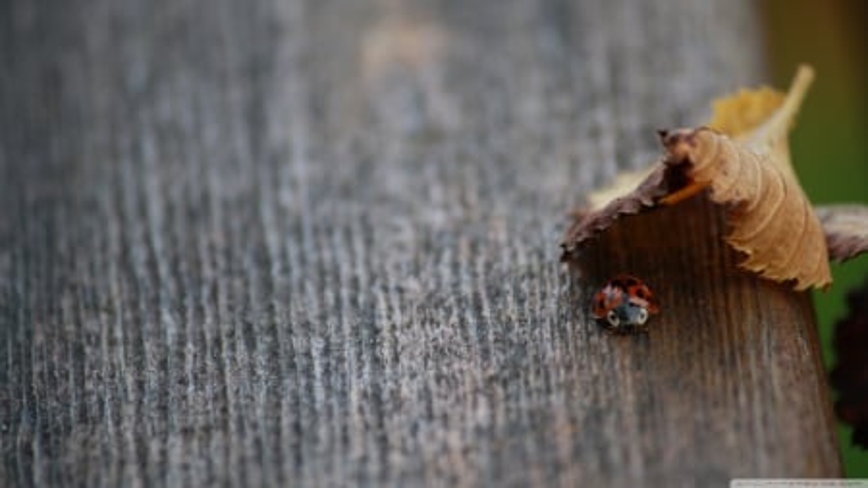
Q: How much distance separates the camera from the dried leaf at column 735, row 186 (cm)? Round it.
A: 17 cm
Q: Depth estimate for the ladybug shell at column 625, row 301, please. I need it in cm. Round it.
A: 17 cm
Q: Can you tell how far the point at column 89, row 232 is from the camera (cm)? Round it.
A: 20 cm
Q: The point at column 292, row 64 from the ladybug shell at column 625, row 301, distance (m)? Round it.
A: 0.07 m
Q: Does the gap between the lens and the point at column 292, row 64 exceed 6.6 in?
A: Yes
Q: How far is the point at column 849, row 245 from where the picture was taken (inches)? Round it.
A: 7 in
